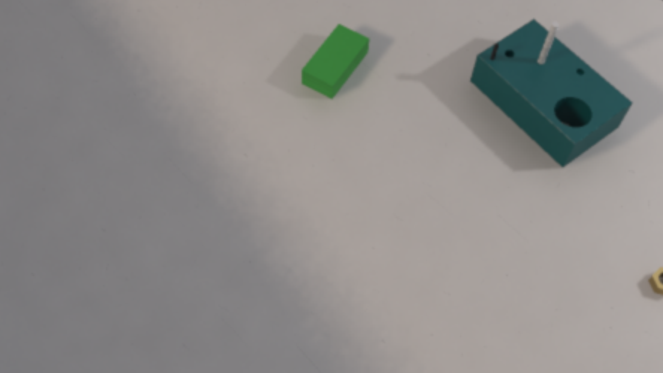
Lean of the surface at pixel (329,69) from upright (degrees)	90
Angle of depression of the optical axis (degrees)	60
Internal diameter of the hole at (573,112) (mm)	32
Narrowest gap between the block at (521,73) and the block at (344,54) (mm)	101
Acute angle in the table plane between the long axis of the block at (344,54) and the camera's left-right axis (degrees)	58
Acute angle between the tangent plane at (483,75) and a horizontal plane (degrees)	90
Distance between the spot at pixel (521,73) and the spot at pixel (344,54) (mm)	163
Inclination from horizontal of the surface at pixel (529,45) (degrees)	0
